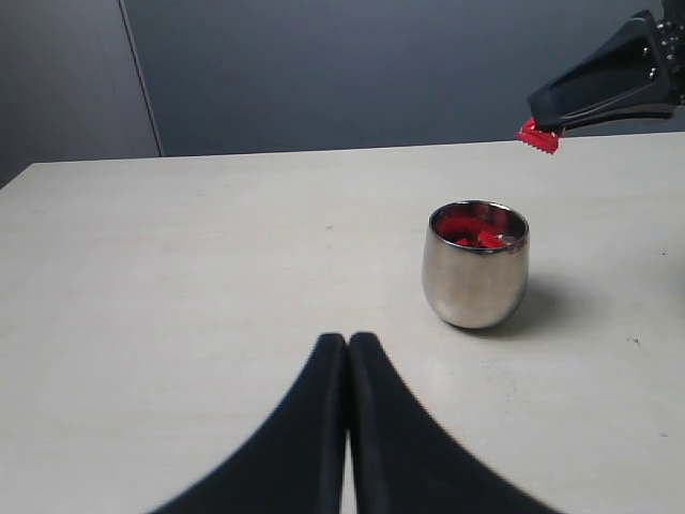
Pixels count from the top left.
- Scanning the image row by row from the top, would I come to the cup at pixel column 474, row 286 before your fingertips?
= yes
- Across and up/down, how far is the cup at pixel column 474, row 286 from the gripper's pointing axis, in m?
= 0.094 to the right; 0.096 down
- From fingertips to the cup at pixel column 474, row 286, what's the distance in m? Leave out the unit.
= 0.274
